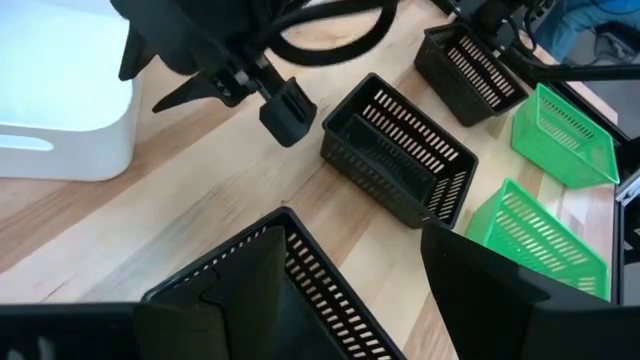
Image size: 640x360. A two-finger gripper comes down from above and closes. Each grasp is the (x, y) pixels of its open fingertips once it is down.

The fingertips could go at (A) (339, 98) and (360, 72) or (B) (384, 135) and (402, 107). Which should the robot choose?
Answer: B

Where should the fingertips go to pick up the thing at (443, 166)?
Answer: [[429, 182], [461, 219]]

